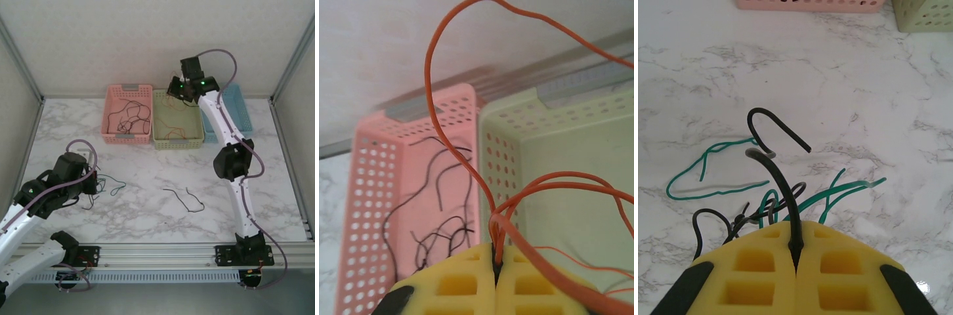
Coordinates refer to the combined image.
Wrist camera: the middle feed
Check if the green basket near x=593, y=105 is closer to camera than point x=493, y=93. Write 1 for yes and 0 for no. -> 1
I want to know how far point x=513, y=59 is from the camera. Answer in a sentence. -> The camera is separated from point x=513, y=59 by 28.4 cm.
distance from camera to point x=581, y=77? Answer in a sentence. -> From where the picture was taken, point x=581, y=77 is about 20.9 cm away.
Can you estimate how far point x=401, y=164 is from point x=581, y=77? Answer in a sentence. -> The direct distance between point x=581, y=77 and point x=401, y=164 works out to 30.4 cm.
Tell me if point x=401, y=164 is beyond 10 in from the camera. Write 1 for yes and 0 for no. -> 1
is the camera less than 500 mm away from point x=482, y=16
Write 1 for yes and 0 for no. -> 1
